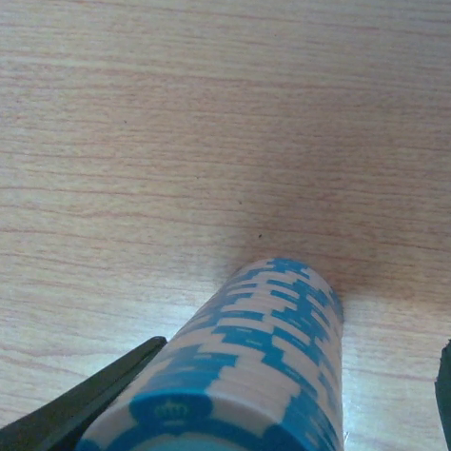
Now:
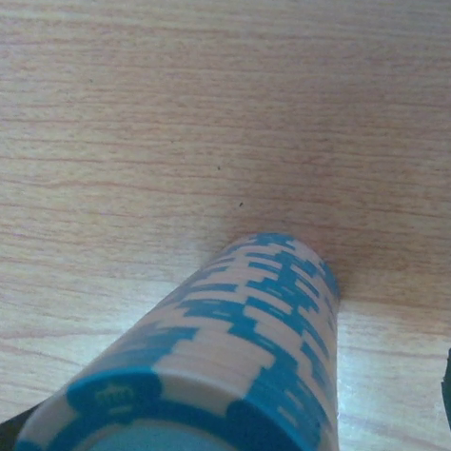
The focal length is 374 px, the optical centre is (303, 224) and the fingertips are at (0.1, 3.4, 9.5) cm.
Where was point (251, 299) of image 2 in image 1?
[277, 329]
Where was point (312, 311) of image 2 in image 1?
[325, 341]
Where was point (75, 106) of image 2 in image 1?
[110, 144]
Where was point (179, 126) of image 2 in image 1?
[204, 163]
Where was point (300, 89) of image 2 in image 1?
[316, 133]
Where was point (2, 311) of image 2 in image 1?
[33, 330]
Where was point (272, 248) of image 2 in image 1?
[289, 276]
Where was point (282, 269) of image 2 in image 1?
[299, 299]
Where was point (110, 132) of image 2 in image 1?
[141, 168]
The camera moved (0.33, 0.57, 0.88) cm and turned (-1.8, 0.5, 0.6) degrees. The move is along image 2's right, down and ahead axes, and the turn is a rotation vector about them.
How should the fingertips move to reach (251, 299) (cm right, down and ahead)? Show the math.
Same point in image 1: (277, 329)
Lens distortion: small
Corrected for the turn = (277, 329) rotated by (1.8, -0.5, -0.6) degrees = (275, 317)
Shift in x = 275 − 251 = 24 px
Pixels from centre = 275 − 303 = -28 px
Depth = (focal length × move right − pixels from centre × move ahead) / shift = (374 × 0.33 − (-28) × 0.88) / 24 = (123.42 − (-24.64)) / 24 = 148.06 / 24 = 6.2 cm
Right of the camera = (x − centre x) × depth / focal length = (251 − 303) × 6.2 / 374 = -0.9 cm
Down from the camera = (y − centre y) × depth / focal length = (299 − 224) × 6.2 / 374 = 1.2 cm
From the fingertips = (right, down, depth) − fingertips = (-0.9, 1.2, 6.2) − (0.1, 3.4, 9.5) = (-1.0, -2.2, -3.3) cm
Would the fingertips close on that exact spot? no
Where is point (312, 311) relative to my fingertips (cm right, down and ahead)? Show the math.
Same point in image 1: (325, 341)
Lens distortion: small
Corrected for the turn = (325, 341) rotated by (1.8, -0.5, -0.6) degrees = (323, 328)
Shift in y = 328 − 311 = 17 px
Pixels from centre = 328 − 224 = 104 px
Depth = (focal length × move down − pixels from centre × move ahead) / shift = (374 × 0.57 − 104 × 0.88) / 17 = (213.18 − 91.52) / 17 = 121.66 / 17 = 7.2 cm
Right of the camera = (x − centre x) × depth / focal length = (312 − 303) × 7.2 / 374 = 0.2 cm
Down from the camera = (y − centre y) × depth / focal length = (311 − 224) × 7.2 / 374 = 1.7 cm
From the fingertips = (right, down, depth) − fingertips = (0.2, 1.7, 7.2) − (0.1, 3.4, 9.5) = (0.1, -1.7, -2.3) cm
Would the fingertips close on that exact spot? no
